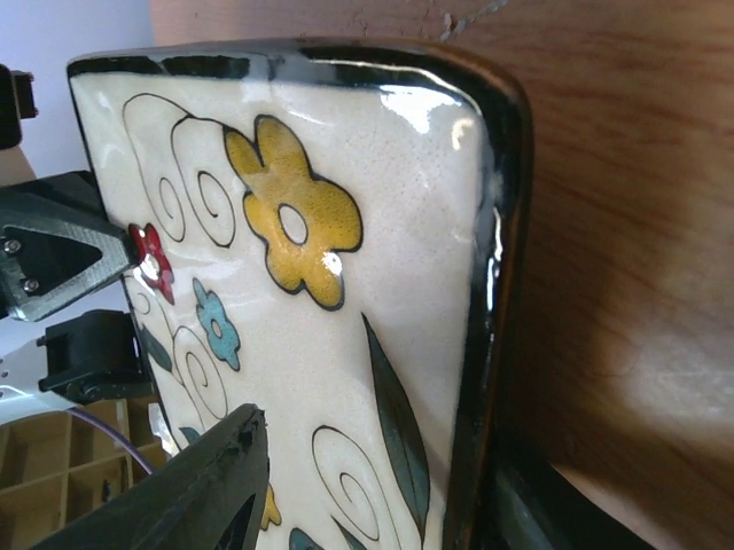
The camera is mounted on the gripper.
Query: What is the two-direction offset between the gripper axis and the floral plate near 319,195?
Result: 0.012 meters to the left and 0.044 meters up
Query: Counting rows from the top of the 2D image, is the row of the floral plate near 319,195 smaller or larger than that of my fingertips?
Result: smaller
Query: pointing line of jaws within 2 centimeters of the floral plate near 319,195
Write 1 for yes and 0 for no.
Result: 0
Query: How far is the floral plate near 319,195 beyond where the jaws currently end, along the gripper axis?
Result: 0.020 meters
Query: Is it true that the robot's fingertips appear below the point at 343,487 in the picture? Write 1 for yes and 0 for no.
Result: 0
